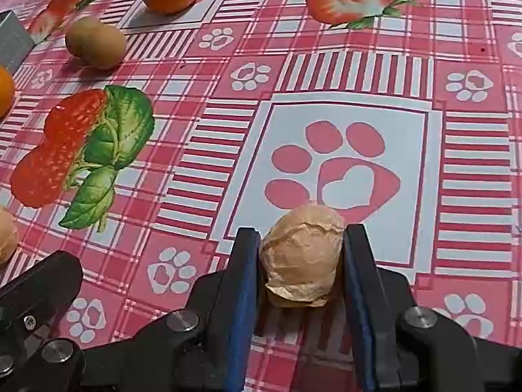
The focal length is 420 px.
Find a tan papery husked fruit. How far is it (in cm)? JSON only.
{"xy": [301, 262], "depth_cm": 10.8}
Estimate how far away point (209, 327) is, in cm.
7.7
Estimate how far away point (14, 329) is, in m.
0.094
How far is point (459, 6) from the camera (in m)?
0.191
